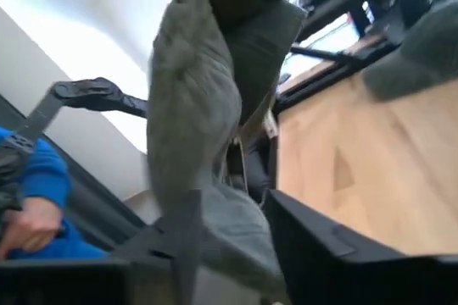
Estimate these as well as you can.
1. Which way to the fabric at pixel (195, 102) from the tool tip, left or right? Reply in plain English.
From the hand's current position, the fabric at pixel (195, 102) is to the left.
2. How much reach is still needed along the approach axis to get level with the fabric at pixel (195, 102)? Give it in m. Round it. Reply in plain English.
The along-axis distance from the fingertips to the fabric at pixel (195, 102) works out to 0.05 m.
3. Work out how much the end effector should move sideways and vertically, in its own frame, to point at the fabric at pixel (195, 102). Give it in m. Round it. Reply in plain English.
To center the fabric at pixel (195, 102) on the tool axis, the gripper moves 0.02 m left and 0.03 m up.
